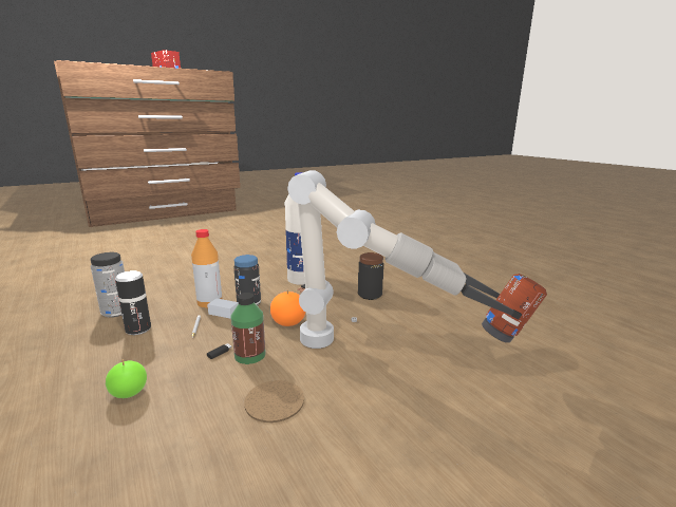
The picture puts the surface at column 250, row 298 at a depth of 741mm.
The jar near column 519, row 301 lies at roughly 666mm from the camera.
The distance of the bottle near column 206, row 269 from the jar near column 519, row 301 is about 694mm.
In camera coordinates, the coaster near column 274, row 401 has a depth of 658mm.
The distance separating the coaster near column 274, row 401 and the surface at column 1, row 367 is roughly 545mm.
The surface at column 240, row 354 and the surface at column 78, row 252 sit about 957mm from each other.
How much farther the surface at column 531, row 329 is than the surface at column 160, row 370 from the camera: 158mm.
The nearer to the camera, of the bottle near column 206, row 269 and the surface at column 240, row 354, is the surface at column 240, row 354.
